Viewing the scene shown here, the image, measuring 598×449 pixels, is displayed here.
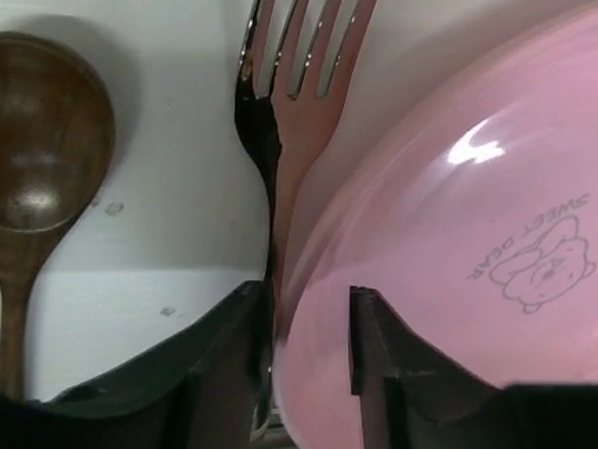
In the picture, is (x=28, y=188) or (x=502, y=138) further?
(x=502, y=138)

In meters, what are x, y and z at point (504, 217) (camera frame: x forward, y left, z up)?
(0.155, -0.060, 0.002)

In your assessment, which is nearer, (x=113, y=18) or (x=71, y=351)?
(x=113, y=18)

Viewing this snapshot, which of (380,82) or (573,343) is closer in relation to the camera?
(380,82)

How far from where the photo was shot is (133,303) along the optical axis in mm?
155

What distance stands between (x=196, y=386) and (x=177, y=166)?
6.7 cm

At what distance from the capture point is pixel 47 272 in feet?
0.468

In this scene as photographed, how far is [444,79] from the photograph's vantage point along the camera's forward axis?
13.3 cm

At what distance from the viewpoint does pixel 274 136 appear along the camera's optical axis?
130 millimetres

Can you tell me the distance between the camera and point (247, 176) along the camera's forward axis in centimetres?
13.8

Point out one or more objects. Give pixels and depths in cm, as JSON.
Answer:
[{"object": "plate", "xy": [536, 217], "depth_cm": 15.7}, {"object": "fork", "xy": [307, 120], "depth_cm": 13.0}, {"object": "wooden spoon", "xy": [22, 148], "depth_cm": 10.7}]

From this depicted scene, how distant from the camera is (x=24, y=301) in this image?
0.139m

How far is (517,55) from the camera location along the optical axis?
0.124 m

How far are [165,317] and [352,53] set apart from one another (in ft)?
0.303

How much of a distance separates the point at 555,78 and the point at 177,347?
0.355 ft

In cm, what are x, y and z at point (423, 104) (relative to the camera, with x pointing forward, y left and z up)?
(13.4, -3.1, 3.0)

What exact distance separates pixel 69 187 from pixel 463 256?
0.354 feet

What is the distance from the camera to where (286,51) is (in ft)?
0.390
